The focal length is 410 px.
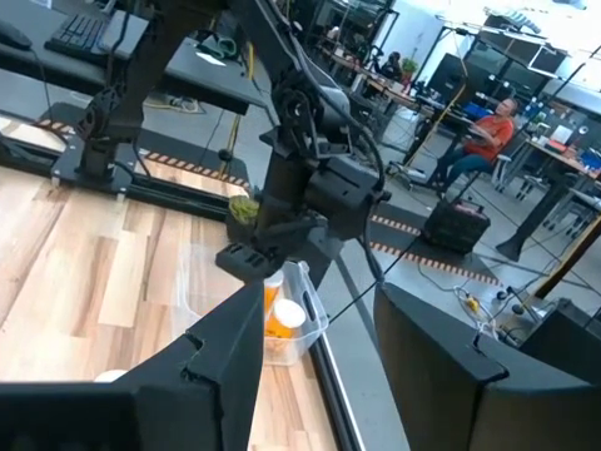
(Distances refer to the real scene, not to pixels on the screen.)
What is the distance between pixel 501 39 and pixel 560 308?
161.76 inches

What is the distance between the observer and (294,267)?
0.633m

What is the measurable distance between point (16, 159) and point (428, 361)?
767 mm

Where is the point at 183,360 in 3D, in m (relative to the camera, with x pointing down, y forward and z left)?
(0.021, 0.063, 0.019)

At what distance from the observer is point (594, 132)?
5.091m

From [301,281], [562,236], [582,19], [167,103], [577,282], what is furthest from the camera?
[562,236]

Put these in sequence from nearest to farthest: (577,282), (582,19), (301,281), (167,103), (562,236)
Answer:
1. (301,281)
2. (167,103)
3. (577,282)
4. (582,19)
5. (562,236)

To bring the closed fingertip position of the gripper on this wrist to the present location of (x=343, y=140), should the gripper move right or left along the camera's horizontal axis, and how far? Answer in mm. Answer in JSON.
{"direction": "right", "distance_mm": 41}

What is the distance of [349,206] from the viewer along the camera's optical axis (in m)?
0.413

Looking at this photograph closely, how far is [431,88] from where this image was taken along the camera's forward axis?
15.949 ft

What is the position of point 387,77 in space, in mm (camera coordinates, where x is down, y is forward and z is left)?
(-1908, 5260, -1116)

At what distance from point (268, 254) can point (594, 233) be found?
3053mm

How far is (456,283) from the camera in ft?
10.718

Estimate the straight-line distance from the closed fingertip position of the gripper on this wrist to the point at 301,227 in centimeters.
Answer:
35.9

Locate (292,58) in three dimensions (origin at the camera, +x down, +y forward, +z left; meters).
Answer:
(-0.177, 0.429, 0.009)

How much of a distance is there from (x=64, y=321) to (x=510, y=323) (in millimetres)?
3168

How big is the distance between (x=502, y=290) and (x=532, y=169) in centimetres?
272.9

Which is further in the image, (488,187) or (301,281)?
(488,187)

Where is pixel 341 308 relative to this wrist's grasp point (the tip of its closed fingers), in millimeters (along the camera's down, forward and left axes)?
(452, 2195, -222)

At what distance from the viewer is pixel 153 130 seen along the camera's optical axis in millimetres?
3055

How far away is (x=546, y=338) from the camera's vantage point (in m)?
2.054

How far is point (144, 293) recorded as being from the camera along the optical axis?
1.818 ft

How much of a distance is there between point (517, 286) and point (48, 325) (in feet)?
13.226

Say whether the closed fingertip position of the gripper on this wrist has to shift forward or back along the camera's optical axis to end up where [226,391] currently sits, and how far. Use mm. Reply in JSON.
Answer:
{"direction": "back", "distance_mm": 47}

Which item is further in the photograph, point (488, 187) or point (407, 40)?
point (488, 187)

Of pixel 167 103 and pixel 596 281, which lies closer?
pixel 167 103

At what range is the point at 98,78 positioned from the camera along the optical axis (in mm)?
992
